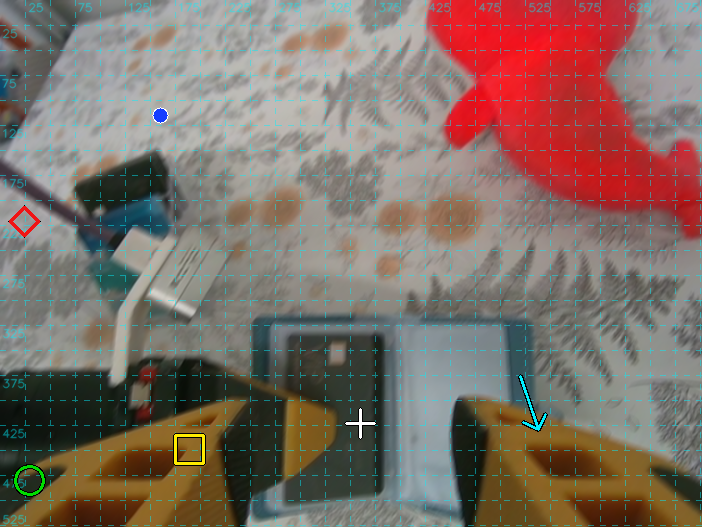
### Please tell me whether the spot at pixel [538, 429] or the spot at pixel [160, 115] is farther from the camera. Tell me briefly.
Probably the spot at pixel [160, 115].

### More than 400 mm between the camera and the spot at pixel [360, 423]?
No

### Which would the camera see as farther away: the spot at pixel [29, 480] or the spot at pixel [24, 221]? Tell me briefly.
Probably the spot at pixel [24, 221].

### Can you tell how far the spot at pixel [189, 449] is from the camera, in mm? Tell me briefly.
Depth: 69 mm.

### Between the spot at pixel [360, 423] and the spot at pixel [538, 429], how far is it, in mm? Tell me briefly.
~168 mm

